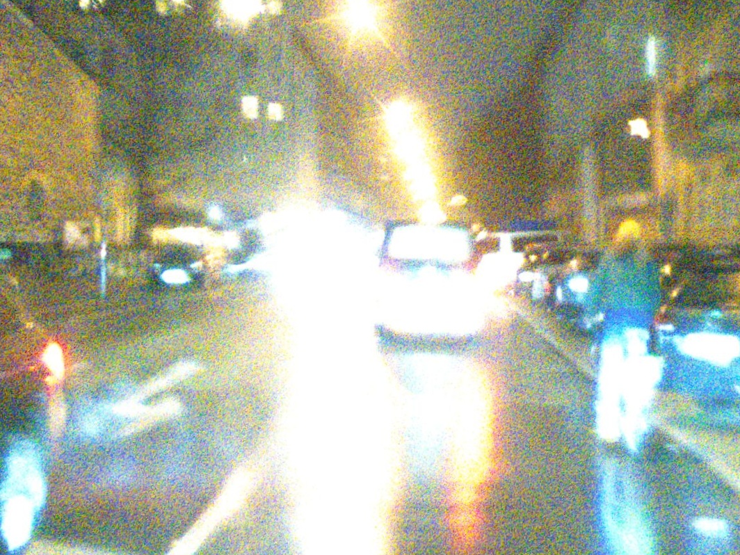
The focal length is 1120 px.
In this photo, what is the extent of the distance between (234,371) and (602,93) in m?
50.6

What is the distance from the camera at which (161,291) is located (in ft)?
115

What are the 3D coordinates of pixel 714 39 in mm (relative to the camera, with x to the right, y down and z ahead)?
(10571, -6962, 33694)

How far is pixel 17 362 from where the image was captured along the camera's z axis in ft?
18.3

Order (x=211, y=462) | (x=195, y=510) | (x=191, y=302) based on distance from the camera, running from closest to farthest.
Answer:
1. (x=195, y=510)
2. (x=211, y=462)
3. (x=191, y=302)

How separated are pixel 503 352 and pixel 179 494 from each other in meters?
10.6

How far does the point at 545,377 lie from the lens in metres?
13.7

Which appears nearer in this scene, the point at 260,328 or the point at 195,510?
the point at 195,510

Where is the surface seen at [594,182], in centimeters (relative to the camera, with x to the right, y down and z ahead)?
(1331, -536, 6558)

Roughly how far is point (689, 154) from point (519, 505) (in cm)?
3046

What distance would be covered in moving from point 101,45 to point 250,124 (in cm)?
1156

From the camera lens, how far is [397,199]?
204 feet

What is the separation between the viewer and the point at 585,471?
8.71 metres

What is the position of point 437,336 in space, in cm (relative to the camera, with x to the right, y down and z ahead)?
(103, 85, 1705)

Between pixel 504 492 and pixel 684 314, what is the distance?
10.5 feet

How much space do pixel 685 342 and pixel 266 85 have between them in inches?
2711

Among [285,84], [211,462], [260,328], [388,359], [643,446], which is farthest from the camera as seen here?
[285,84]

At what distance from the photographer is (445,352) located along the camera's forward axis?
55.7ft

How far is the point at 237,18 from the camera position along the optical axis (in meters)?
76.6

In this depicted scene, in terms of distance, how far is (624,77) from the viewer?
53651mm

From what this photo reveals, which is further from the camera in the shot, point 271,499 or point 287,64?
point 287,64

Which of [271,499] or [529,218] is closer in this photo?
[271,499]

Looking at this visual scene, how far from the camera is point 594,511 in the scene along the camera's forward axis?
8671 millimetres
